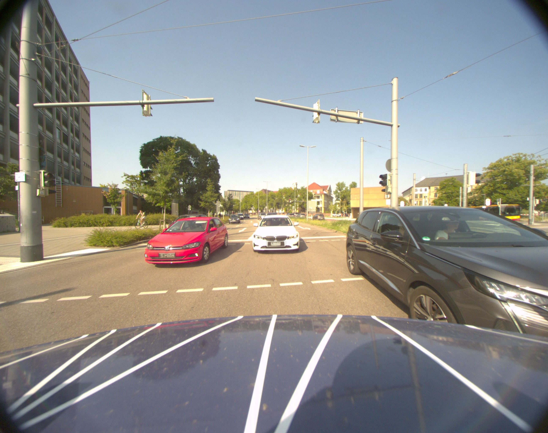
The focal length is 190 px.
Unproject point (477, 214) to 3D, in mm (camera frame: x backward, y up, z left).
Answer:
(-39506, 905, -41600)

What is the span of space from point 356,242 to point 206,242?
456 cm

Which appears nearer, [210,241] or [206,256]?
[206,256]

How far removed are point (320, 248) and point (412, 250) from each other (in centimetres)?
637

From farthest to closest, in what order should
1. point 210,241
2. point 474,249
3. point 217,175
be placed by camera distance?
point 217,175
point 210,241
point 474,249

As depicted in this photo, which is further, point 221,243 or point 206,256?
point 221,243

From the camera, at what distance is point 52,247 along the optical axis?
31.1 ft

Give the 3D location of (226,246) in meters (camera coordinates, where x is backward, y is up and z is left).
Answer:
(-8.83, -1.26, 2.23)

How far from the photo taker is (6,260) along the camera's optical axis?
23.6ft

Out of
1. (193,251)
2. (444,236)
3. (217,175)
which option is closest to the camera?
(444,236)

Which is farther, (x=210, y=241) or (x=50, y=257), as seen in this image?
(x=50, y=257)

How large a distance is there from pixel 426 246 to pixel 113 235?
1383 cm

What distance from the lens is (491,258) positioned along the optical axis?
229 centimetres

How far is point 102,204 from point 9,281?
27.9m

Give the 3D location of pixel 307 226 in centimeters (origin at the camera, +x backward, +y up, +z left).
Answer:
(-2132, -92, -356)

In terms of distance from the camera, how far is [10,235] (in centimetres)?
1317

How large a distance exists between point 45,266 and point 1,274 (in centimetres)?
94

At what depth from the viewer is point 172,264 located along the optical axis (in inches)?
210

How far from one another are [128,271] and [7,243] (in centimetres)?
1049

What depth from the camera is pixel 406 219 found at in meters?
3.37

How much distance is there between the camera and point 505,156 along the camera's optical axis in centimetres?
6337

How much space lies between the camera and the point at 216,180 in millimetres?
44163

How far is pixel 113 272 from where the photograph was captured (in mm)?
5820
